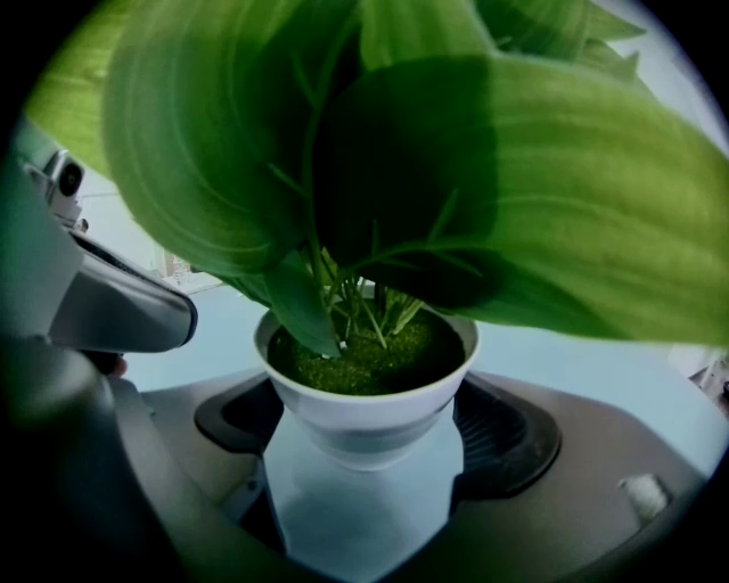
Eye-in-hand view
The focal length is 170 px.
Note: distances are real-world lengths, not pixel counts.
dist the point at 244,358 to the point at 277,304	0.16 m.
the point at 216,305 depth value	0.34 m.
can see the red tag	False.
